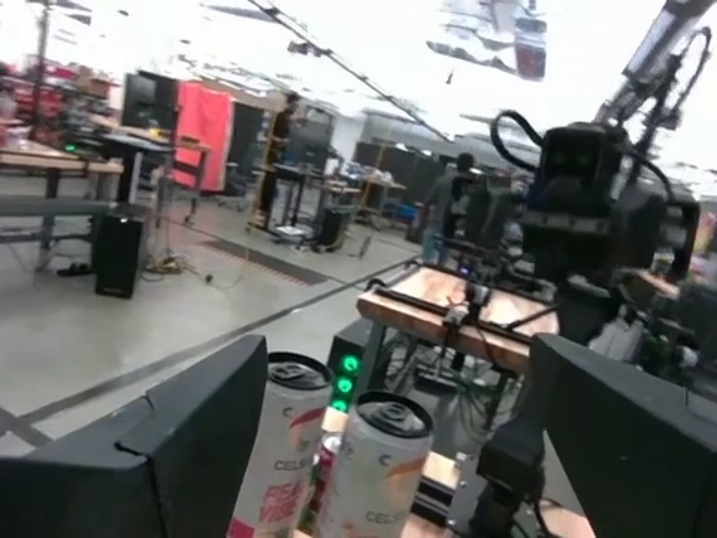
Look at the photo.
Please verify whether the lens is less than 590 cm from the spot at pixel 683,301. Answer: yes
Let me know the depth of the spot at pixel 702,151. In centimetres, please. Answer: about 462.5 cm
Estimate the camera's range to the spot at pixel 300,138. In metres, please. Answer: about 5.636 m
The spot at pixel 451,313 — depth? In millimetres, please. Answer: about 1932 mm
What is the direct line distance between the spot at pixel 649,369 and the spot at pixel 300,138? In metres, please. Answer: about 4.723 m
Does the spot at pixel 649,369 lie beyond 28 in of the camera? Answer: yes
